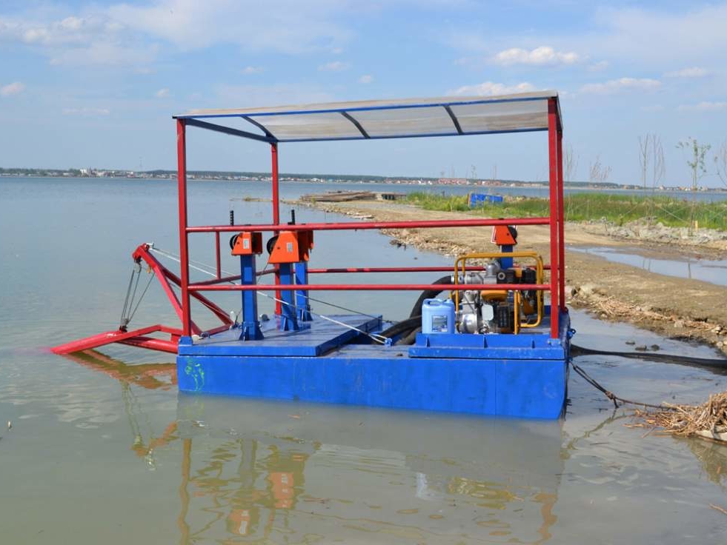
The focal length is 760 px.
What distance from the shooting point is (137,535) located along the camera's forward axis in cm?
446

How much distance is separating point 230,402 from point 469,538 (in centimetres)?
304

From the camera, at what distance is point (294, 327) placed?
25.0 feet

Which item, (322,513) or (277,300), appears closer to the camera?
(322,513)

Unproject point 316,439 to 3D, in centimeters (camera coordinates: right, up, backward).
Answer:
(-37, -132, -601)

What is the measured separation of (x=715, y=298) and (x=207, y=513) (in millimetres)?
9498

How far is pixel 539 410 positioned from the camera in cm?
600

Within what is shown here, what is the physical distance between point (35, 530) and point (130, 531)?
58 centimetres

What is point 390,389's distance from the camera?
6.33 m

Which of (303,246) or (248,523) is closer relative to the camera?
(248,523)

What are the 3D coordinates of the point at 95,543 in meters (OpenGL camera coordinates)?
(-1.54, -1.56, -4.38)

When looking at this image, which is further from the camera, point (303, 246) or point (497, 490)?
point (303, 246)

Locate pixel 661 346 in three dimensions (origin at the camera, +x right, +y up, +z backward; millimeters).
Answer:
(3690, -913, -9439)

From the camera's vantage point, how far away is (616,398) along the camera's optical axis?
6826mm

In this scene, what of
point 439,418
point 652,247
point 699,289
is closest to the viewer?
point 439,418

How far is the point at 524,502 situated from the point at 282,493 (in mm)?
1578

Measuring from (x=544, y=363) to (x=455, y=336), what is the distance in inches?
29.4

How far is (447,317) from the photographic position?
20.9ft

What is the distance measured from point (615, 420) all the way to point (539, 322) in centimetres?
105

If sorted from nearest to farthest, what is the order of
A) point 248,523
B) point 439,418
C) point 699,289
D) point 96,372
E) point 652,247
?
point 248,523
point 439,418
point 96,372
point 699,289
point 652,247

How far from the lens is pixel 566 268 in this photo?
15.9 meters

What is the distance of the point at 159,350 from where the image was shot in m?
8.46

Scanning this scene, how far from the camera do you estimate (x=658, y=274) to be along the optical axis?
51.2 ft
